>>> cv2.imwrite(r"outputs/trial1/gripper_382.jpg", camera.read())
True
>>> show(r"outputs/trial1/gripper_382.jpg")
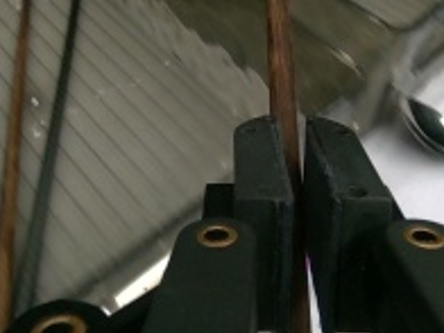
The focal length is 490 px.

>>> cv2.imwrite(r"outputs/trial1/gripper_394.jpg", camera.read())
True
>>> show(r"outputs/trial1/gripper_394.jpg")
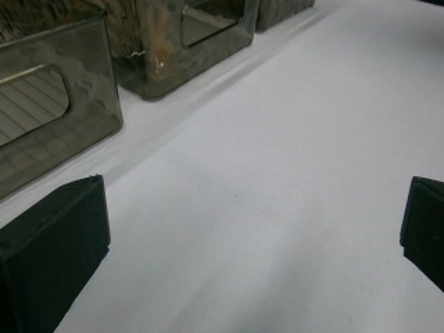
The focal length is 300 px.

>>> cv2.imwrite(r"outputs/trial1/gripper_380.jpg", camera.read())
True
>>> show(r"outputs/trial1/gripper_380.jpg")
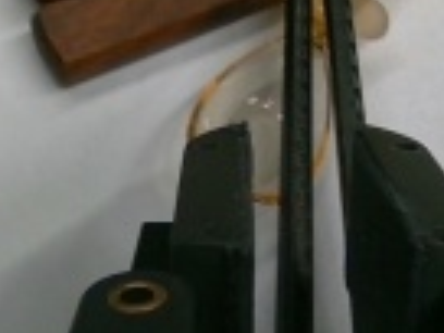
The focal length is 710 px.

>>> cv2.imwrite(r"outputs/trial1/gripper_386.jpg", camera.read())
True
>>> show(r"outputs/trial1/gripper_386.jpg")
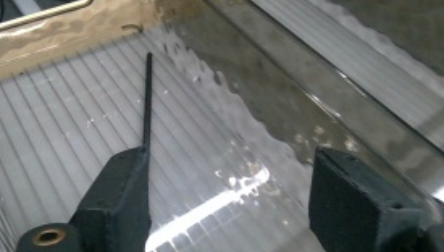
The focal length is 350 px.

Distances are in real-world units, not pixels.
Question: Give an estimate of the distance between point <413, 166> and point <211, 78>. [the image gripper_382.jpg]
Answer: 11.2 centimeters.

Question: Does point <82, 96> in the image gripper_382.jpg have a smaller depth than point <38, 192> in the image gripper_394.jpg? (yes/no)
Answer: No.

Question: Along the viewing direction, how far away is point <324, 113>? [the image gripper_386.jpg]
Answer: 17.5 centimeters.

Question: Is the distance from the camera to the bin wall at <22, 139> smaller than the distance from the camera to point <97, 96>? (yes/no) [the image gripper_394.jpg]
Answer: Yes.

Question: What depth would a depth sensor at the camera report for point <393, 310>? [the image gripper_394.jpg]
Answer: 14.2 centimeters.

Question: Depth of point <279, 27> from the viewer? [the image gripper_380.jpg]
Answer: 16.2 centimeters.

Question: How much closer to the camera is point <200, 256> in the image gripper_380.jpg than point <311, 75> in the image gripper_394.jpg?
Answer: 20.9 centimeters.

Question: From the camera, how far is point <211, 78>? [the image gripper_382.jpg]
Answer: 25.7 centimeters.

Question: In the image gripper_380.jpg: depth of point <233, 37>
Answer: 16.0 centimeters.

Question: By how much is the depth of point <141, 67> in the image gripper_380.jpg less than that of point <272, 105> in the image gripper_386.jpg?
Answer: 5.2 centimeters.

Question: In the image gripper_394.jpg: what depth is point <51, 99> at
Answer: 22.3 centimeters.

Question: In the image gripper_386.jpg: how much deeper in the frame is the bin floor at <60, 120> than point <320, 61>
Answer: 3.8 centimeters.

